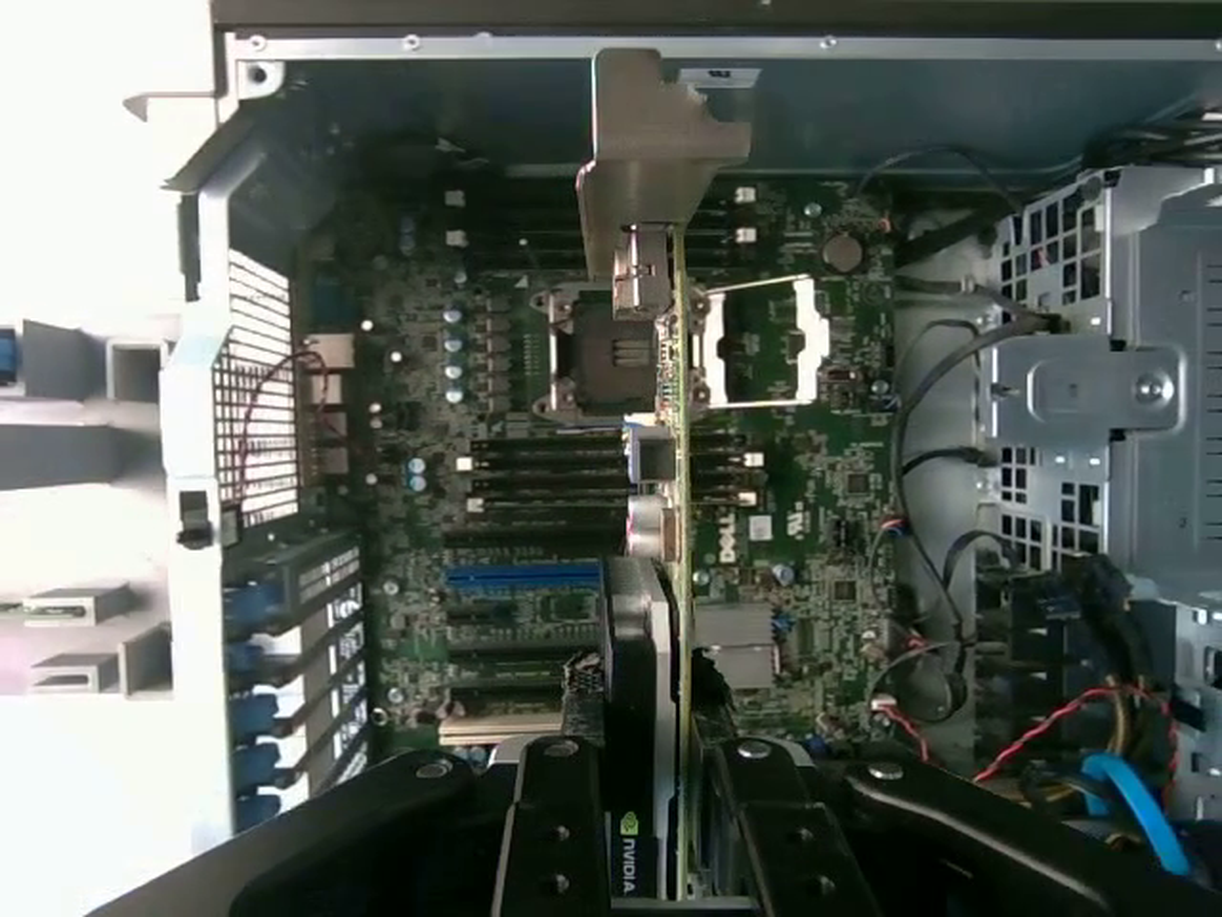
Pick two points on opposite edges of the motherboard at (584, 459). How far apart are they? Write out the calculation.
Actual size ~ 30.1 cm
Endpoints: (319, 475), (889, 442)
Apparent size = sqrt((889 - 319)**2 + (475 - 442)**2) = 571 px
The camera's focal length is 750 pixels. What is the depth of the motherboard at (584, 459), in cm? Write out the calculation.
Distance from the camera = focal length * actual size / apparent size = 750 * 30.1 / 571 = 39.5 cm
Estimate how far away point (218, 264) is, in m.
0.258
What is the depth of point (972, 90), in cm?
28.9
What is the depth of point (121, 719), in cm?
41.2
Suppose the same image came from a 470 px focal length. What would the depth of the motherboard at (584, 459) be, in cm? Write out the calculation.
Distance from the camera = focal length * actual size / apparent size = 470 * 30.1 / 571 = 24.8 cm
